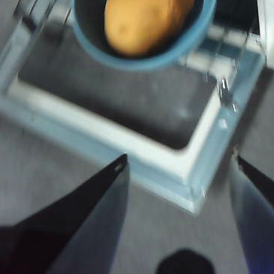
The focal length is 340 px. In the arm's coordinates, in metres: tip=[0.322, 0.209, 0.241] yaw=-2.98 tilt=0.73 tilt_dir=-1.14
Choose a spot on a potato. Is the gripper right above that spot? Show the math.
Potato: pixel (148, 2)
Going straight down, the gripper lands at: (227, 194)
Offset right in the image ≈ -0.047 m
Offset up in the image ≈ 0.137 m
Image right, in the arm's axes = (cos(yaw), sin(yaw)) = (cos(-2.98), sin(-2.98)) = (-0.987, -0.161)
Image up, in the arm's axes = (-sin(yaw), cos(yaw)) = (0.161, -0.987)
Move = offset right * image right + offset up * image up = -0.047 * (-0.987, -0.161) + 0.137 * (0.161, -0.987) = (0.068, -0.128) m
Target = tip + move = (0.322, 0.209) + (0.068, -0.128) = (0.390, 0.081) m
Length of the move = sqrt(0.068^2 + (-0.128)^2) = 0.145 m
Lined up (within 0.02 m)? 0.145 >= 0.02, so no
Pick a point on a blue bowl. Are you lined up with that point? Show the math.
Blue bowl: pixel (84, 16)
Going straight down, the gripper lands at: (227, 194)
Offset right in the image ≈ -0.108 m
Offset up in the image ≈ 0.140 m
Image right, in the arm's axes = (cos(yaw), sin(yaw)) = (cos(-2.98), sin(-2.98)) = (-0.987, -0.161)
Image up, in the arm's axes = (-sin(yaw), cos(yaw)) = (0.161, -0.987)
Move = offset right * image right + offset up * image up = -0.108 * (-0.987, -0.161) + 0.140 * (0.161, -0.987) = (0.129, -0.121) m
Target = tip + move = (0.322, 0.209) + (0.129, -0.121) = (0.451, 0.088) m
Length of the move = sqrt(0.129^2 + (-0.121)^2) = 0.177 m
Lined up (within 0.02 m)? 0.177 >= 0.02, so no
